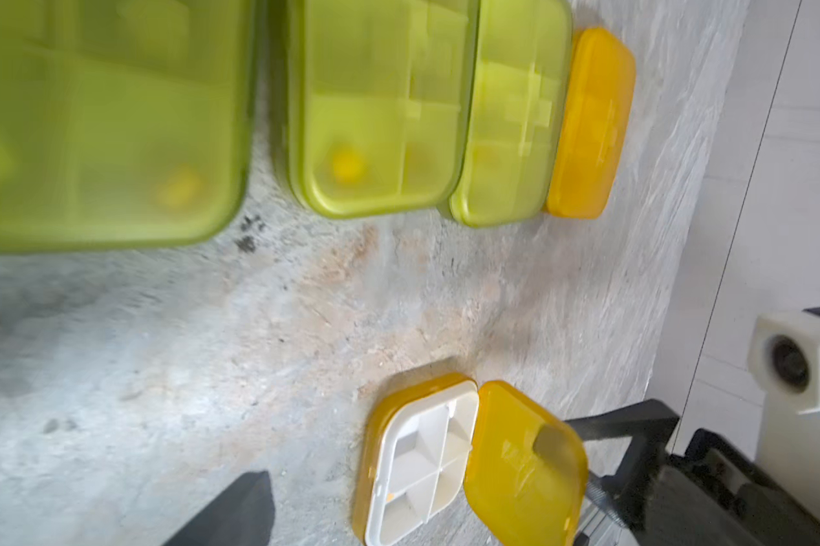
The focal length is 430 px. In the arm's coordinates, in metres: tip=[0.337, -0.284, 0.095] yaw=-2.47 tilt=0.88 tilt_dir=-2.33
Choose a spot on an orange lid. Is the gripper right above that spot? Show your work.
Orange lid: at (604, 67)
Where the gripper would land: (275, 346)
Gap right in the picture ≈ 0.180 m
Gap up in the picture ≈ 0.079 m
Picture right, in the arm's axes = (cos(yaw), sin(yaw)) = (cos(-2.47), sin(-2.47)) = (-0.783, -0.622)
Picture up, in the arm's axes = (-sin(yaw), cos(yaw)) = (0.622, -0.783)
Move = gap right * picture right + gap up * picture up = 0.180 * (-0.783, -0.622) + 0.079 * (0.622, -0.783) = (-0.092, -0.174) m
Target = tip + move = (0.337, -0.284) + (-0.092, -0.174) = (0.245, -0.458) m
Distance to move = sqrt((-0.092)^2 + (-0.174)^2) = 0.197 m
Lined up (within 0.02 m)? 0.197 >= 0.02, so no
